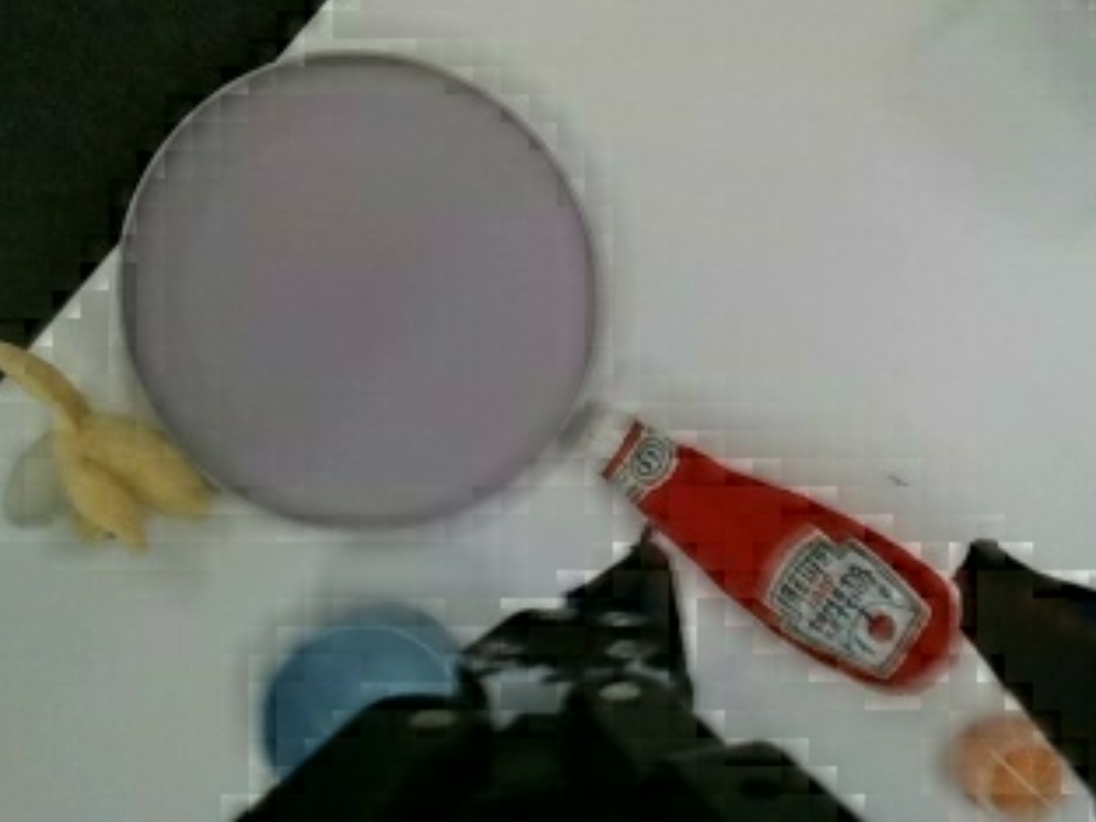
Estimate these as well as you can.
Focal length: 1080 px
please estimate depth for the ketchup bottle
51.9 cm
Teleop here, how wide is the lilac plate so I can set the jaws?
23.9 cm
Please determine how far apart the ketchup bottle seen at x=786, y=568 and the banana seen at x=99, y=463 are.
34.0 cm
